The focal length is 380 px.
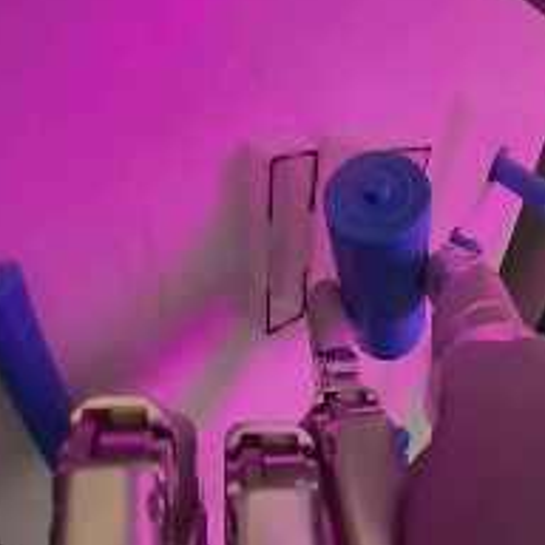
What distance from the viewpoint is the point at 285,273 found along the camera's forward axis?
14.1 cm

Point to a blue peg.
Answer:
(21, 356)

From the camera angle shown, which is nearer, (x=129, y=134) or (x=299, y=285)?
(x=129, y=134)

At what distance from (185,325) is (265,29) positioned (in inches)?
3.11

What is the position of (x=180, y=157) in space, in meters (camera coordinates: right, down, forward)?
(-0.027, -0.026, 0.114)

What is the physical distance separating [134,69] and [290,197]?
5.7cm

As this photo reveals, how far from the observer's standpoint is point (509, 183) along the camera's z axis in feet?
0.67

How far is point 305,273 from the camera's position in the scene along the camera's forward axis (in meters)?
0.15

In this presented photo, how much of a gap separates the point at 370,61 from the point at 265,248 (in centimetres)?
6.8

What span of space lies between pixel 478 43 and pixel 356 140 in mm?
84

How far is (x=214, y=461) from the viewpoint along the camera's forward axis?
0.17m

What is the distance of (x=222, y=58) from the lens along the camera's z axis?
0.11m

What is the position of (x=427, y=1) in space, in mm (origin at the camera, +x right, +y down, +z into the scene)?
(53, -91, 138)

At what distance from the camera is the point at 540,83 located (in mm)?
219

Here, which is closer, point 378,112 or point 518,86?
point 378,112

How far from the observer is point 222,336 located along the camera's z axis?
149 millimetres

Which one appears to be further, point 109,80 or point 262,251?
point 262,251

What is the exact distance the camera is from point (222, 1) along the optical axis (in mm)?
102
